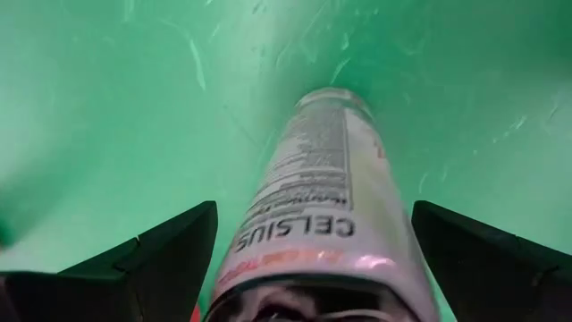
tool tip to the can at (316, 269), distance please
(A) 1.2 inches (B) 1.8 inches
B
